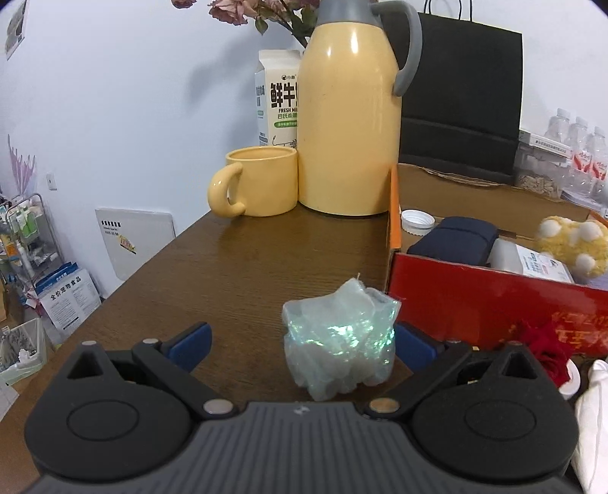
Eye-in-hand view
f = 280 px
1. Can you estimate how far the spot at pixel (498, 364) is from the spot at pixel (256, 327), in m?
Roughly 0.160 meters in a straight line.
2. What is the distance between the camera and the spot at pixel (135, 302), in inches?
Estimated at 8.5 inches.
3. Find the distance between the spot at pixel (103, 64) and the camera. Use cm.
57.9 centimeters from the camera.
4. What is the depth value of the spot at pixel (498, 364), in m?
It's 0.070 meters away.
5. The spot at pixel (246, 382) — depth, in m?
Its depth is about 0.156 meters.
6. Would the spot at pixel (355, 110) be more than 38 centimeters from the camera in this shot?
no
